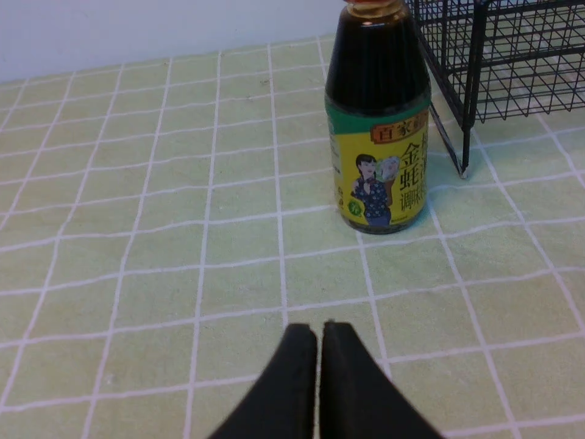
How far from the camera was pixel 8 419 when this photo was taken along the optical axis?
26.6 centimetres

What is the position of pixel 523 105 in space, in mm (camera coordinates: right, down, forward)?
(175, -87, 416)

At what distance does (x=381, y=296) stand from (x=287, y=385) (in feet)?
0.703

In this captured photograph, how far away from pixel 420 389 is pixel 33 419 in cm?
18.3

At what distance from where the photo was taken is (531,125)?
39.5 centimetres

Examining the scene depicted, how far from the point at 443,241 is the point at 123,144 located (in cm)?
26.6

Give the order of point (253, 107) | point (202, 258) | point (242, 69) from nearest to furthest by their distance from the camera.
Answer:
point (202, 258)
point (253, 107)
point (242, 69)

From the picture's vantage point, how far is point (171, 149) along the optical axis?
17.02 inches

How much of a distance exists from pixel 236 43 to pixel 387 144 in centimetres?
31.8

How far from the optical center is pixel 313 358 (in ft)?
0.318

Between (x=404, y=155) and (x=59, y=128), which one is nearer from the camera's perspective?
(x=404, y=155)

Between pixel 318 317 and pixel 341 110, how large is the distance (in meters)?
0.109

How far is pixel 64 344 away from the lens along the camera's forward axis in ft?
0.977

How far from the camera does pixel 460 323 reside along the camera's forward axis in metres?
0.276

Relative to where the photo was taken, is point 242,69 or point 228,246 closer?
point 228,246

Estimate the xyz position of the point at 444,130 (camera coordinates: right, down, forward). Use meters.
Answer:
(0.111, -0.065, 0.401)

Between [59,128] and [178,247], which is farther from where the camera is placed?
[59,128]

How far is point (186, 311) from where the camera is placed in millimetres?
305

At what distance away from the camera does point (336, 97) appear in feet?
0.934

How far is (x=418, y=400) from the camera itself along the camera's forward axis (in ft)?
0.811

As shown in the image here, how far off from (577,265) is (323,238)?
0.142 metres

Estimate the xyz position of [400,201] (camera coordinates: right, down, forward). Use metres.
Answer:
(0.062, -0.010, 0.314)

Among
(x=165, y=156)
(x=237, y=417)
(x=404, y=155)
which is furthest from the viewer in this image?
(x=165, y=156)
